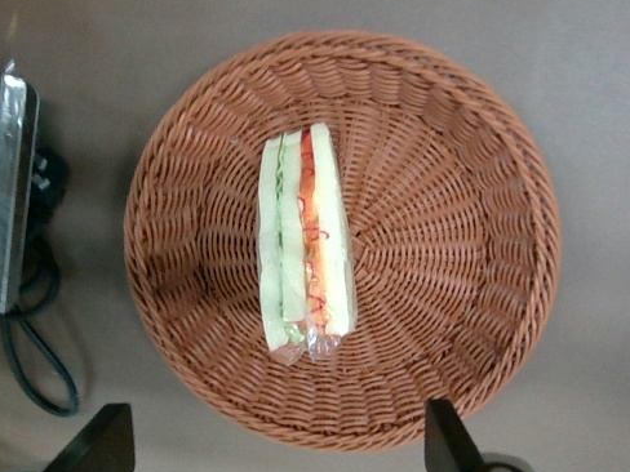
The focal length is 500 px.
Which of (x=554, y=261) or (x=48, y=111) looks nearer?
(x=554, y=261)

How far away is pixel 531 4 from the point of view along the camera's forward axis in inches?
13.15

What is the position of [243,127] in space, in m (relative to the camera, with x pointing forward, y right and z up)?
(0.359, -0.050, 0.077)

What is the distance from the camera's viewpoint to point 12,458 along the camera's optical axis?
476mm

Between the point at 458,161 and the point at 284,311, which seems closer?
the point at 284,311

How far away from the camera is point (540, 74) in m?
0.343

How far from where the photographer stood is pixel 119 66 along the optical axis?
0.378 metres

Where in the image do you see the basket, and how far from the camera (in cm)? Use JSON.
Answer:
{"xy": [470, 252], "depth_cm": 36.6}

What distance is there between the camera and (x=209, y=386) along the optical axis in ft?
1.224

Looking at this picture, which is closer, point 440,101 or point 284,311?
point 284,311

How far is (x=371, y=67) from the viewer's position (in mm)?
314

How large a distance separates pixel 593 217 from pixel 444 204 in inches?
4.53

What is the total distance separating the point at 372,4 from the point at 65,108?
0.792 ft

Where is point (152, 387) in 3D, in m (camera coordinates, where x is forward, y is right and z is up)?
(0.440, -0.140, -0.132)

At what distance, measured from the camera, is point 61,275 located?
16.69 inches

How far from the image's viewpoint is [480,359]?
1.158 ft

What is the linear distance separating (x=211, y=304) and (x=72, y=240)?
126 millimetres

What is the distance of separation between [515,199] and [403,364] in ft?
0.517

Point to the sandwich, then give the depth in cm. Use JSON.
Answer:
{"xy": [305, 244], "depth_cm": 29.4}
